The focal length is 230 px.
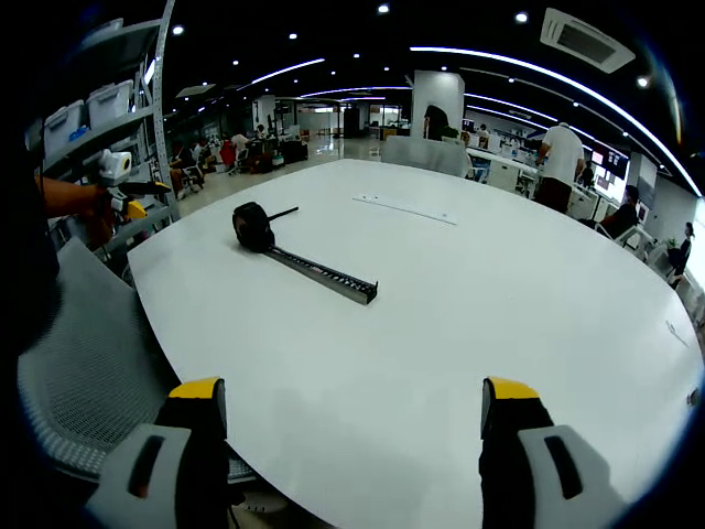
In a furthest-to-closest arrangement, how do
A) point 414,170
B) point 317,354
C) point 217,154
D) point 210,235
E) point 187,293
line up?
point 217,154 → point 414,170 → point 210,235 → point 187,293 → point 317,354

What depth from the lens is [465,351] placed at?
243mm

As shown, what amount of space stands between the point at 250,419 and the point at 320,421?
0.225 feet

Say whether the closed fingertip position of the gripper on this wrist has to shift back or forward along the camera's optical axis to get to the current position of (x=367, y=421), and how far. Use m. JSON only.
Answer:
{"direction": "forward", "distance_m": 0.057}

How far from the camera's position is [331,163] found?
112.4 centimetres

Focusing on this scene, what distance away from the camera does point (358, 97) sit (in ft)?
16.787

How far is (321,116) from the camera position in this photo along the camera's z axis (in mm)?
5225

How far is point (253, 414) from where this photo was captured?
17.9 cm

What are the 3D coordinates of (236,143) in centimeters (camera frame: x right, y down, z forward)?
(-252.0, -270.7, 390.4)

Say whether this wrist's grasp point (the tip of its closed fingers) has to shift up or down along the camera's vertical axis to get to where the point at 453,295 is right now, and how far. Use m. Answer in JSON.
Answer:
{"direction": "up", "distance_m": 0.026}

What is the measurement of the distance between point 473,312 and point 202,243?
0.555 m

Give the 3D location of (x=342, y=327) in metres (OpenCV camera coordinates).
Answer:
(-0.016, 0.068, 0.276)

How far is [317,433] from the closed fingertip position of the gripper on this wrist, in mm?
102

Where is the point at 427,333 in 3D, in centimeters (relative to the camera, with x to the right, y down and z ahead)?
(8.8, 7.5, 26.8)

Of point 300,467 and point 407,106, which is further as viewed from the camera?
point 407,106

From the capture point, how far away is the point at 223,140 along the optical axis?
13.512 feet

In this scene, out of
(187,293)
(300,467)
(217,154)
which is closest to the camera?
(300,467)

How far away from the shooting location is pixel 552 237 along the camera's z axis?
514 millimetres

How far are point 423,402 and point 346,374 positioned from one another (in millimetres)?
85

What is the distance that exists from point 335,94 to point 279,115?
5.553 ft

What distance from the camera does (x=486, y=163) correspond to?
2.442 metres

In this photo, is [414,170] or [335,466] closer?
[335,466]

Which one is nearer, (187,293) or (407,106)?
(187,293)

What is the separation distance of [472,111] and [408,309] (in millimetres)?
7148

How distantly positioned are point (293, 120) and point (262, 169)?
2.322m

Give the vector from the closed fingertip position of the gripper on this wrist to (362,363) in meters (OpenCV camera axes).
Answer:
(0.004, 0.036, 0.110)

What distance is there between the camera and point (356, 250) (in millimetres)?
417
